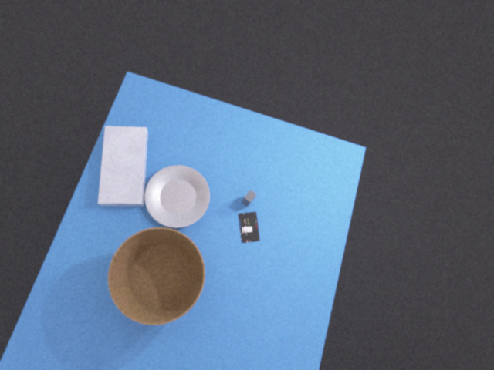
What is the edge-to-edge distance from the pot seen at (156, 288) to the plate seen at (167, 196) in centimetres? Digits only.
4
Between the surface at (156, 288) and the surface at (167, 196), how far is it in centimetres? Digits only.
25
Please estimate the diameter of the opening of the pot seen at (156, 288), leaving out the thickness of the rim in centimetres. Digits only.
22
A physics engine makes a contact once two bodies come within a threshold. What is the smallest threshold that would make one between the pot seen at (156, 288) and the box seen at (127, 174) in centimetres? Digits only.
10
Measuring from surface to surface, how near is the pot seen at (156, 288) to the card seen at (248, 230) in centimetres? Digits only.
14
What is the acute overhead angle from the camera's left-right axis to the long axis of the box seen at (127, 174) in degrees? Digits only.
89
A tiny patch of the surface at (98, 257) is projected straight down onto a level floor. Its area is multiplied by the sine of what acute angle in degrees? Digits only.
90
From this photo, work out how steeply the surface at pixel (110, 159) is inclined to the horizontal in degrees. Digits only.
0
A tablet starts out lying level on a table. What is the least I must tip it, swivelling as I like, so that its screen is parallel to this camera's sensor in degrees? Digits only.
16
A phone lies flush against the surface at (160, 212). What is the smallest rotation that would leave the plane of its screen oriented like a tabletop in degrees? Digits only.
21
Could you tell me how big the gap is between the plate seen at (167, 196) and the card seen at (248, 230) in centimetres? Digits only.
9
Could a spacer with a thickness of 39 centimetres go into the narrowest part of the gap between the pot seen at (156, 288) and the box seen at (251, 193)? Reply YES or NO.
NO
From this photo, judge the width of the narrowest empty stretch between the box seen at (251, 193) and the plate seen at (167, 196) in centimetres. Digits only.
9
